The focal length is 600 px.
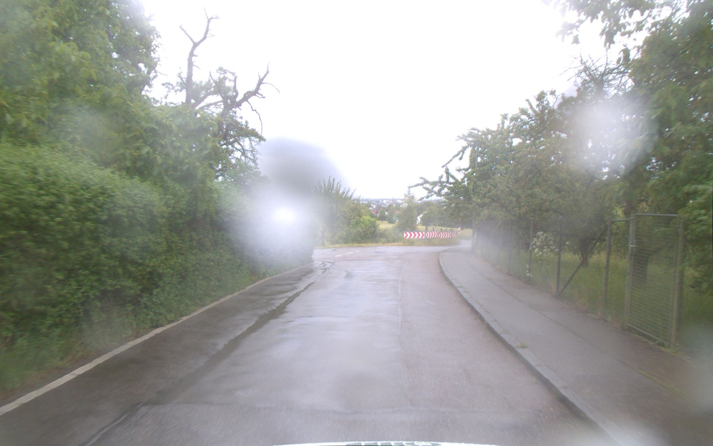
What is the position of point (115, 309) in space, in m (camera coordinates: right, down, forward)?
(-3.02, 1.05, 7.34)

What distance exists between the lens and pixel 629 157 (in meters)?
7.77

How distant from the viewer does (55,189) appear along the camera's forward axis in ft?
18.0

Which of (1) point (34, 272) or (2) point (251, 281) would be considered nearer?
(1) point (34, 272)

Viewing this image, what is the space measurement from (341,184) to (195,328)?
61417 millimetres

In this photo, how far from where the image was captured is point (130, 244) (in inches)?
284

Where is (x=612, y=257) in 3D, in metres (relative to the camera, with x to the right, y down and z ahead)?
(3.81, 0.55, 9.15)

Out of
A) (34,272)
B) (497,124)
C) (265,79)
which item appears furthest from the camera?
(497,124)

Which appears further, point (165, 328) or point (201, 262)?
point (201, 262)

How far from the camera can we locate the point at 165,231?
8128 millimetres

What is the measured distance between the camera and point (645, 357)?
657 centimetres

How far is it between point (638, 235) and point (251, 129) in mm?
14469

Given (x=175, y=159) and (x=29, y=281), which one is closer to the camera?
(x=29, y=281)

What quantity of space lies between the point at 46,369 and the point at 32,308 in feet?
1.82

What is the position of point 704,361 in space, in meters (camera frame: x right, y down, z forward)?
(3.64, 1.44, 6.37)

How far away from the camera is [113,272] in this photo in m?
7.07

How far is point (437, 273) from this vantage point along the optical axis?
18.3m

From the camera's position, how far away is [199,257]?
9861mm

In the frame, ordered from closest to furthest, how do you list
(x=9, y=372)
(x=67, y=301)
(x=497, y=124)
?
(x=9, y=372)
(x=67, y=301)
(x=497, y=124)

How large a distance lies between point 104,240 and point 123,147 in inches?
83.1

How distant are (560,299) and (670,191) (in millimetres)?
4428

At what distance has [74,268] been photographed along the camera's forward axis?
6.25m

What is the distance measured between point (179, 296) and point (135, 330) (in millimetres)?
1566
